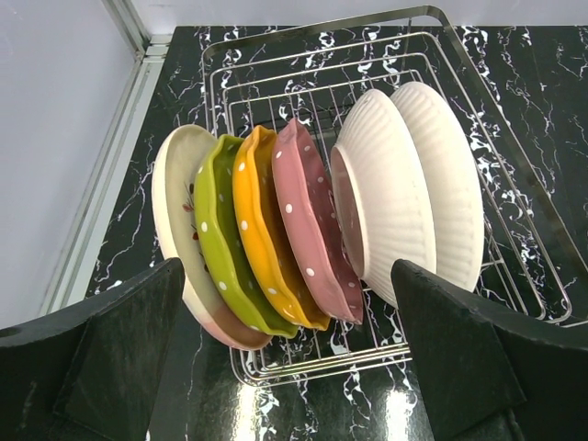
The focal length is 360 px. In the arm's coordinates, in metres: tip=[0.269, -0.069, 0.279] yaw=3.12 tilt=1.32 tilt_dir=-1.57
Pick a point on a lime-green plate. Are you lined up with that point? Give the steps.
Lime-green plate: at (223, 252)
Going straight down, the gripper lands at: (304, 330)
Error right in the picture ≈ -0.054 m
Error up in the picture ≈ 0.043 m
Picture right, in the arm's axes = (cos(yaw), sin(yaw)) = (cos(3.12), sin(3.12)) = (-1.000, 0.022)
Picture up, in the arm's axes = (-sin(yaw), cos(yaw)) = (-0.022, -1.000)
Move = error right × picture right + error up × picture up = -0.054 × (-1.000, 0.022) + 0.043 × (-0.022, -1.000) = (0.053, -0.044) m
Goal = tip + move = (0.269, -0.069) + (0.053, -0.044) = (0.322, -0.113) m
Distance to move = √(0.053² + (-0.044)²) = 0.069 m
Lined up (within 0.02 m)? 0.069 ≥ 0.02, so no
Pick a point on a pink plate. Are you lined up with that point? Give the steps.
Pink plate: at (303, 184)
Going straight down, the gripper lands at: (304, 330)
Error right in the picture ≈ 0.002 m
Error up in the picture ≈ 0.087 m
Picture right, in the arm's axes = (cos(yaw), sin(yaw)) = (cos(3.12), sin(3.12)) = (-1.000, 0.022)
Picture up, in the arm's axes = (-sin(yaw), cos(yaw)) = (-0.022, -1.000)
Move = error right × picture right + error up × picture up = 0.002 × (-1.000, 0.022) + 0.087 × (-0.022, -1.000) = (-0.004, -0.087) m
Goal = tip + move = (0.269, -0.069) + (-0.004, -0.087) = (0.265, -0.156) m
Distance to move = √((-0.004)² + (-0.087)²) = 0.087 m
Lined up (within 0.02 m)? 0.087 ≥ 0.02, so no
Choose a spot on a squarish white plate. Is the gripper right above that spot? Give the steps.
Squarish white plate: at (447, 164)
Going straight down, the gripper lands at: (304, 330)
Error right in the picture ≈ 0.098 m
Error up in the picture ≈ 0.091 m
Picture right, in the arm's axes = (cos(yaw), sin(yaw)) = (cos(3.12), sin(3.12)) = (-1.000, 0.022)
Picture up, in the arm's axes = (-sin(yaw), cos(yaw)) = (-0.022, -1.000)
Move = error right × picture right + error up × picture up = 0.098 × (-1.000, 0.022) + 0.091 × (-0.022, -1.000) = (-0.100, -0.089) m
Goal = tip + move = (0.269, -0.069) + (-0.100, -0.089) = (0.169, -0.158) m
Distance to move = √((-0.100)² + (-0.089)²) = 0.134 m
Lined up (within 0.02 m)? 0.134 ≥ 0.02, so no
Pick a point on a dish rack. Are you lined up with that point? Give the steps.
Dish rack: at (534, 268)
Going straight down, the gripper lands at: (304, 330)
Error right in the picture ≈ 0.261 m
Error up in the picture ≈ 0.088 m
Picture right, in the arm's axes = (cos(yaw), sin(yaw)) = (cos(3.12), sin(3.12)) = (-1.000, 0.022)
Picture up, in the arm's axes = (-sin(yaw), cos(yaw)) = (-0.022, -1.000)
Move = error right × picture right + error up × picture up = 0.261 × (-1.000, 0.022) + 0.088 × (-0.022, -1.000) = (-0.263, -0.082) m
Goal = tip + move = (0.269, -0.069) + (-0.263, -0.082) = (0.006, -0.151) m
Distance to move = √((-0.263)² + (-0.082)²) = 0.275 m
Lined up (within 0.02 m)? 0.275 ≥ 0.02, so no
